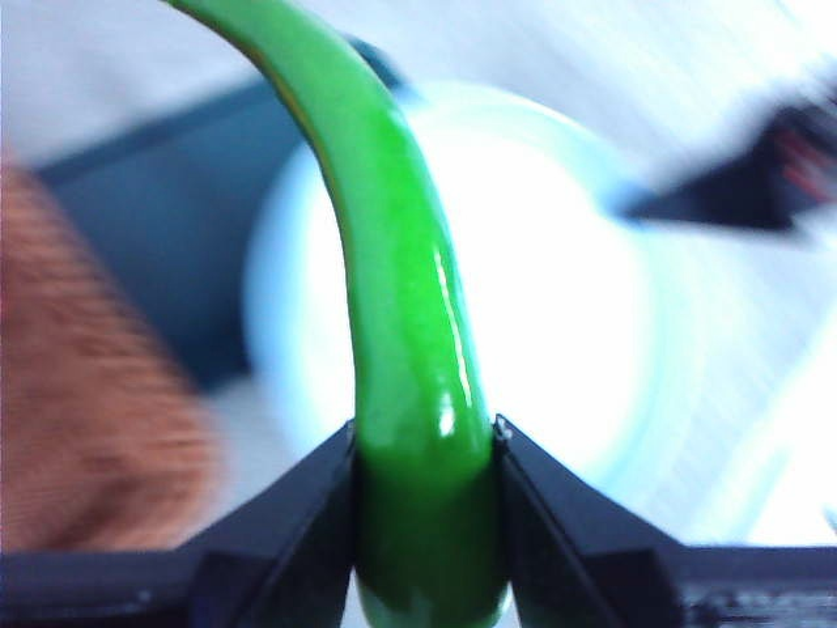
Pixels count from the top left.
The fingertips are 21.3 cm off the work surface.
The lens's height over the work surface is 33.8 cm.
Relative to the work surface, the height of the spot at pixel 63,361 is 2.2 cm.
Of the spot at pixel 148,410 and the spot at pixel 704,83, the spot at pixel 704,83 is lower.
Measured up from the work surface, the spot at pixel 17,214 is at 5.8 cm.
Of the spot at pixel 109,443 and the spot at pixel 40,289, the spot at pixel 40,289 is higher.
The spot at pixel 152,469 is 3.4 cm above the work surface.
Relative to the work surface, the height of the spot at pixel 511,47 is 0.0 cm.
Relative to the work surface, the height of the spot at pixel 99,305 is 6.1 cm.
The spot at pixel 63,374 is 1.6 cm above the work surface.
